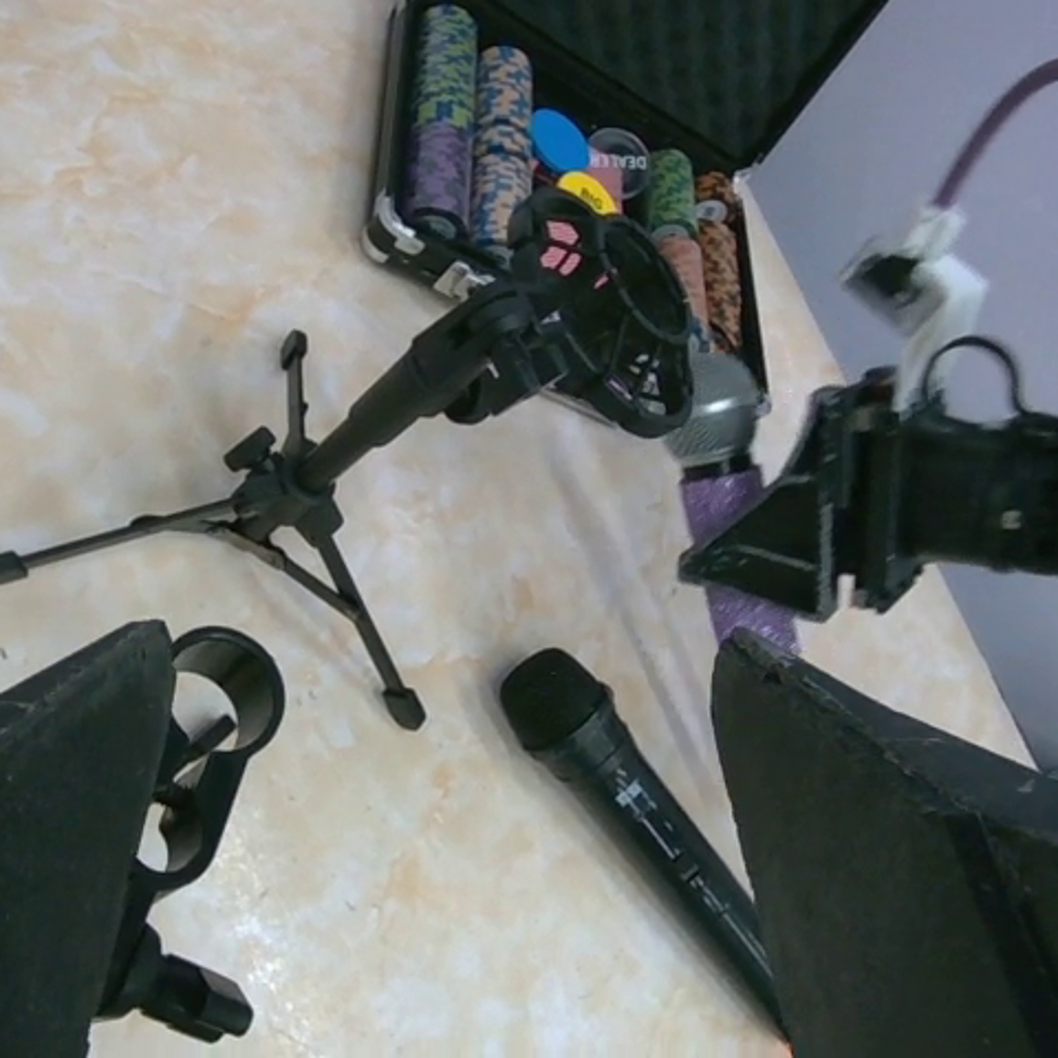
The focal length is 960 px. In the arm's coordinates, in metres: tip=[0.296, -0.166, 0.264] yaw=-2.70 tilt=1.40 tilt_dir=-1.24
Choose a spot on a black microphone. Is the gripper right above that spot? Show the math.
Black microphone: at (618, 772)
Going straight down, the gripper lands at: (269, 748)
Offset right in the picture: about 0.231 m
Offset up in the picture: about 0.057 m (measured parallel to the ground, though from here the point appears below the landing spot)
Picture right, in the arm's axes = (cos(yaw), sin(yaw)) = (cos(-2.70), sin(-2.70)) = (-0.904, -0.427)
Picture up, in the arm's axes = (-sin(yaw), cos(yaw)) = (0.427, -0.904)
Move = offset right * picture right + offset up * picture up = 0.231 * (-0.904, -0.427) + 0.057 * (0.427, -0.904) = (-0.184, -0.150) m
New position = tip + move = (0.296, -0.166) + (-0.184, -0.150) = (0.112, -0.316) m
Length of the move = sqrt((-0.184)^2 + (-0.150)^2) = 0.237 m
Lined up (within 0.02 m)? 0.237 >= 0.02, so no
